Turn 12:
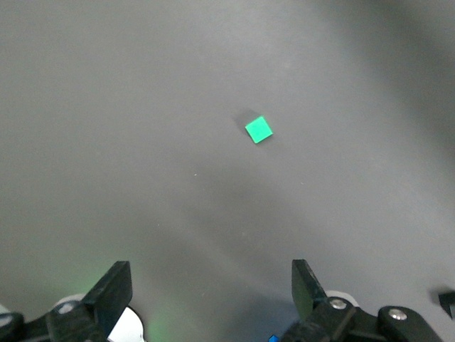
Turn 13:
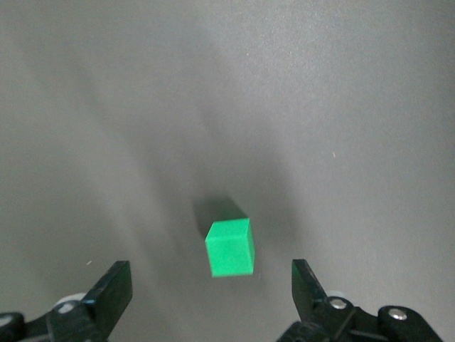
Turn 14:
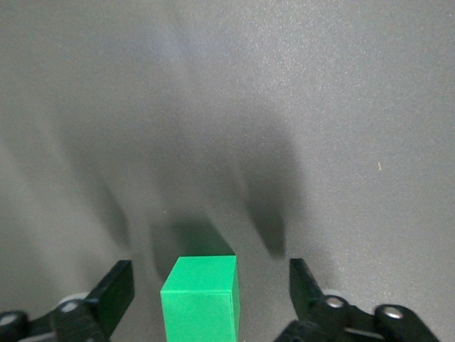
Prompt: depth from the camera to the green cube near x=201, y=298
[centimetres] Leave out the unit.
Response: 12

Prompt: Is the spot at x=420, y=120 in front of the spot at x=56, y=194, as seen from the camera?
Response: yes

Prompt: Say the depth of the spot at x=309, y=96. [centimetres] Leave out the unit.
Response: 14

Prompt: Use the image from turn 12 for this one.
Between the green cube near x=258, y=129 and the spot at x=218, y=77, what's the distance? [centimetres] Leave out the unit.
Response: 12

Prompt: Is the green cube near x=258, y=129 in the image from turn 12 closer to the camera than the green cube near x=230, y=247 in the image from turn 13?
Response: no

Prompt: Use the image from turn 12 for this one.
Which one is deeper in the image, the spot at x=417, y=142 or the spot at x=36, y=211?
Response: spot at x=36, y=211

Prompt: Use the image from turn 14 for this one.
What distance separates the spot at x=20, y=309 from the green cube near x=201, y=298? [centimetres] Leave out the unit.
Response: 14

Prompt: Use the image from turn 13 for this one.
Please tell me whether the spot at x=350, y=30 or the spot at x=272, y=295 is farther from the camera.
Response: spot at x=272, y=295

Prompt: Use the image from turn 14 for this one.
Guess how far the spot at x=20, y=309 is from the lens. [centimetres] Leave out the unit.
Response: 18

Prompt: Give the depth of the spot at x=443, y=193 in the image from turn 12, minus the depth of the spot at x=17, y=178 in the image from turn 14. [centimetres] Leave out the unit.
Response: 35

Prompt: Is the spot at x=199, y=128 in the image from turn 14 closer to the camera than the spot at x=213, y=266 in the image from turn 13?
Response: yes

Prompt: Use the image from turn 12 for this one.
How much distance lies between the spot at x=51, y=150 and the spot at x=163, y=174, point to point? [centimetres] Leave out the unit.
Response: 25

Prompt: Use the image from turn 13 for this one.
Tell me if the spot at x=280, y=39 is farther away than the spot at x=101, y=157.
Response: no

